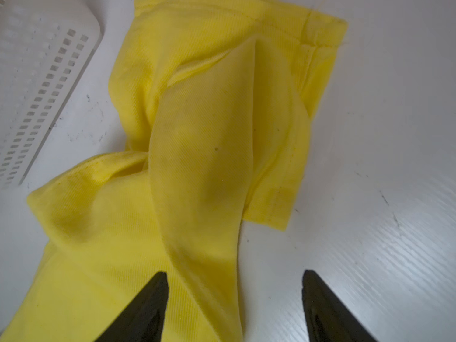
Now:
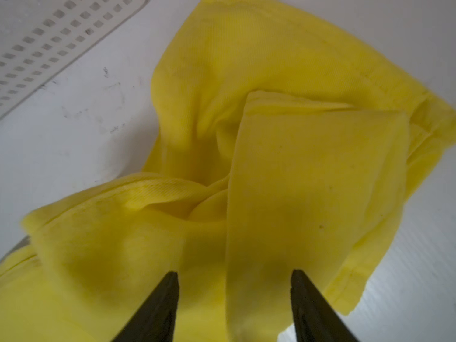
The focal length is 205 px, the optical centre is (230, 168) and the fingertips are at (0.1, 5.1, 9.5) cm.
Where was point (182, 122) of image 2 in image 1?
[131, 112]
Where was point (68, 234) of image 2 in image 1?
[51, 200]
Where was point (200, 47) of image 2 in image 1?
[135, 52]
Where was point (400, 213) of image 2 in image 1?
[307, 127]
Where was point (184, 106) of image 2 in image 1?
[130, 99]
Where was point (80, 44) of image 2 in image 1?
[65, 83]
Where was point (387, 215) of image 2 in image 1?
[287, 129]
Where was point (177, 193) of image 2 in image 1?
[124, 160]
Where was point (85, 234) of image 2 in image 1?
[62, 199]
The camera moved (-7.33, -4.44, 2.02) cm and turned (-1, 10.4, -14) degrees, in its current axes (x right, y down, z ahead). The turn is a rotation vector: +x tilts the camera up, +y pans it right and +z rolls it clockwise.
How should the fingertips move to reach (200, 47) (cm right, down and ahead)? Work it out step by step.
Match in image 1: (135, 52)
Lens distortion: small
Corrected for the turn = (135, 52) rotated by (1, -10.4, 14) degrees = (121, 9)
Disparity in x = 121 − 200 = -79 px
Pixels from centre = 121 − 230 = -109 px
Depth = (focal length × move right − pixels from centre × move ahead) / disparity = (205 × (-7.33) − (-109) × 2.02) / (-79) = (-1502.65 − (-220.18)) / (-79) = -1282.47 / (-79) = 16.2 cm
Right of the camera ≈ -2.4 cm
Down from the camera ≈ -8.9 cm
Offset = (right, down, depth) − fingertips = (-2.4, -8.9, 16.2) − (0.1, 5.1, 9.5) = (-2.5, -14.0, 6.7) cm
Would closing now pinch that exact spot? no
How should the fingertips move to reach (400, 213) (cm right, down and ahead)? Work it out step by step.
Match in image 1: (307, 127)
Lens distortion: small
Corrected for the turn = (307, 127) rotated by (1, -10.4, 14) degrees = (275, 140)
Disparity in x = 275 − 400 = -125 px
Pixels from centre = 275 − 230 = 45 px
Depth = (focal length × move right − pixels from centre × move ahead) / disparity = (205 × (-7.33) − 45 × 2.02) / (-125) = (-1502.65 − 90.9) / (-125) = -1593.55 / (-125) = 12.7 cm
Right of the camera ≈ 10.6 cm
Down from the camera ≈ 2.6 cm
Offset = (right, down, depth) − fingertips = (10.6, 2.6, 12.7) − (0.1, 5.1, 9.5) = (10.5, -2.5, 3.2) cm
Would closing now pinch that exact spot? no
